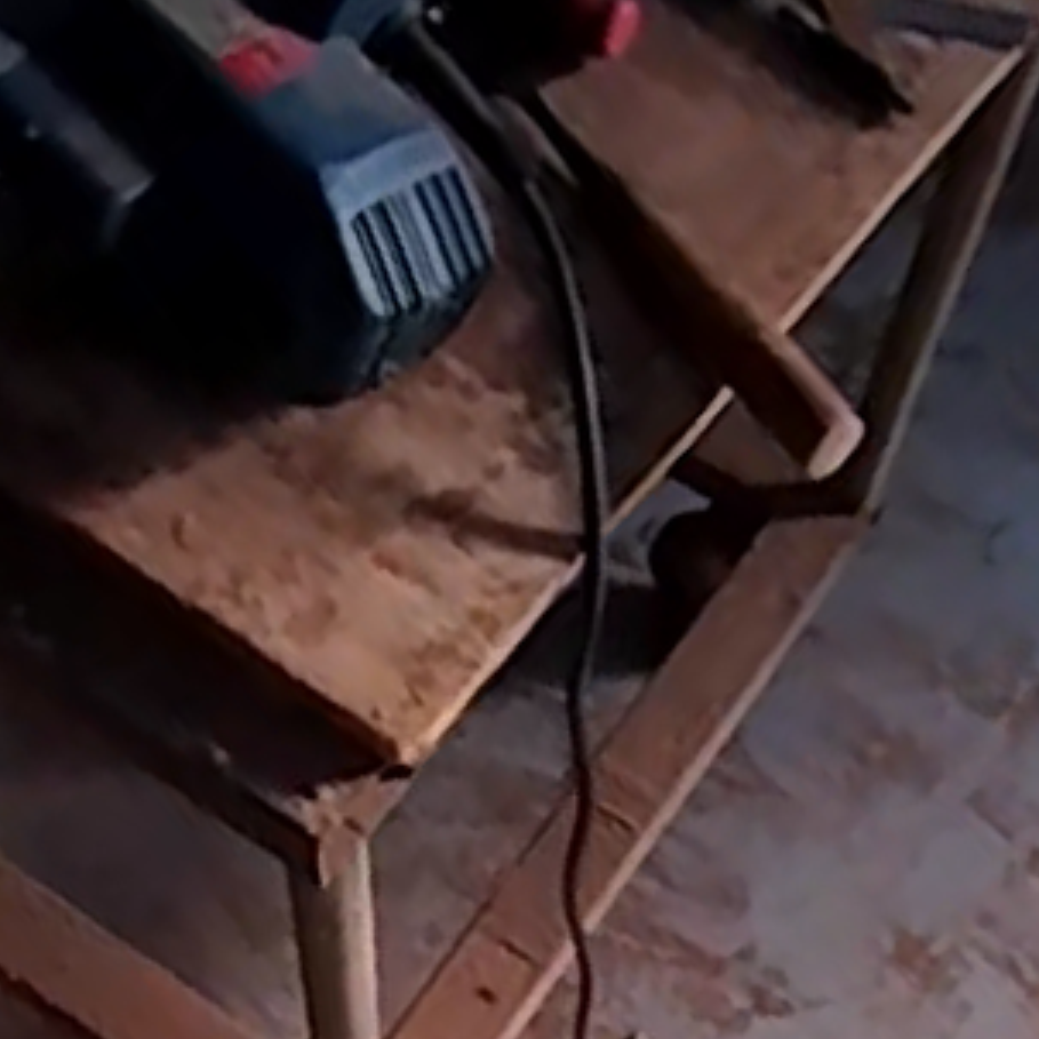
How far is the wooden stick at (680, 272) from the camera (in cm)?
72.8
